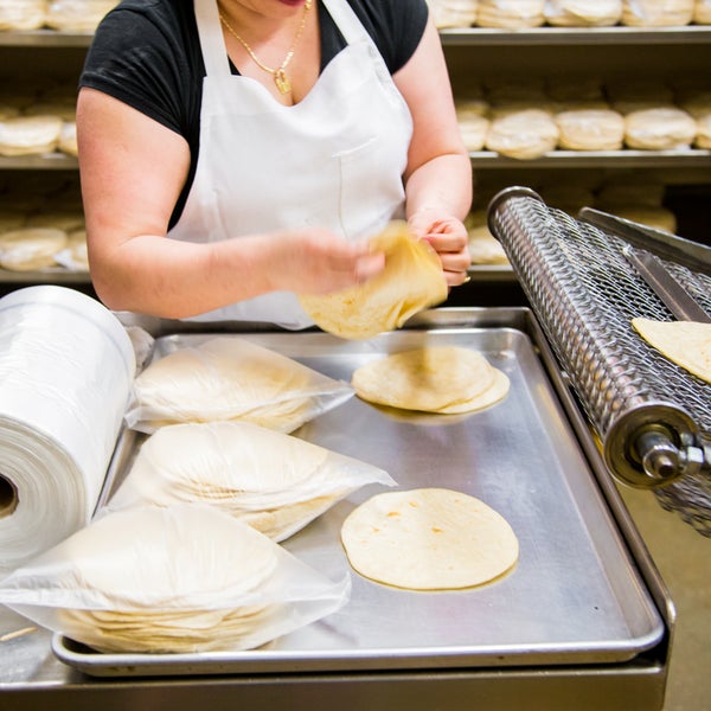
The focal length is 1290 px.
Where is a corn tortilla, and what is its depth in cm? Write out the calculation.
Location: (429, 540)
Edge pixels: (341, 533), (517, 545)
Apparent span = √((517 - 341)² + (545 - 533)²) = 176 px
True span ≈ 15.0 cm
Distance = focal length · true span / apparent span = 1290 · 15.0 / 176 = 109.9 cm
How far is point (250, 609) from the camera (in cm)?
97.8
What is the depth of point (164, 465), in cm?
111.0
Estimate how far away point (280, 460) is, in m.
1.139
